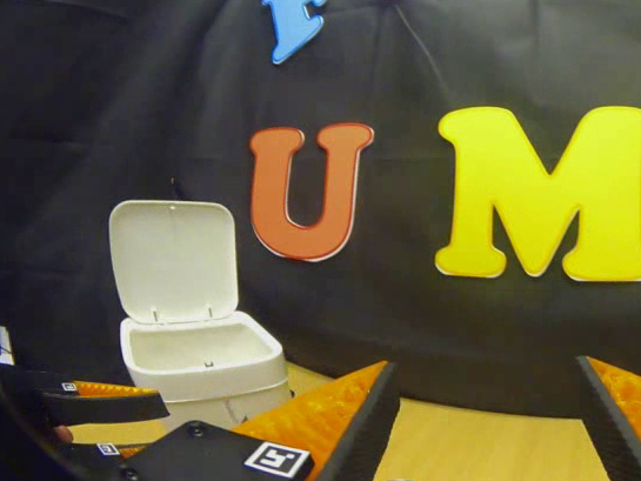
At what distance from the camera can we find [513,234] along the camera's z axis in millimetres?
496

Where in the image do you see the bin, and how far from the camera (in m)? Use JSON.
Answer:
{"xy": [202, 369], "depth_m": 0.369}

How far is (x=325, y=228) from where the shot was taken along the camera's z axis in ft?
2.346

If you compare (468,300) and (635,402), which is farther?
(468,300)

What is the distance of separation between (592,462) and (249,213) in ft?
2.732

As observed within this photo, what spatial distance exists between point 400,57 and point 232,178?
0.455 metres

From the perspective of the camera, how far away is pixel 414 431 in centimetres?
60.4

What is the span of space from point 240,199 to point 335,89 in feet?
1.074

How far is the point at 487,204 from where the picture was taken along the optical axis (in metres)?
0.518

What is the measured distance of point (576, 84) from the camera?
0.421m

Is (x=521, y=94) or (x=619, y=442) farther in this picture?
(x=521, y=94)

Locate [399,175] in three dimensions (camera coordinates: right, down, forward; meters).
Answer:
(0.131, -0.123, 0.614)

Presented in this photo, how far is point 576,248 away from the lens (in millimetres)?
438

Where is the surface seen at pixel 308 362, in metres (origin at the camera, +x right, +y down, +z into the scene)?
(-0.049, 0.316, 0.844)

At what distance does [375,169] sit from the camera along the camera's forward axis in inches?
25.34

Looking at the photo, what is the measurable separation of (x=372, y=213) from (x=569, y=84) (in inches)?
16.28

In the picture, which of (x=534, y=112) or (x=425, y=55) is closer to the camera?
(x=534, y=112)

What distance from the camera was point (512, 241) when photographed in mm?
498
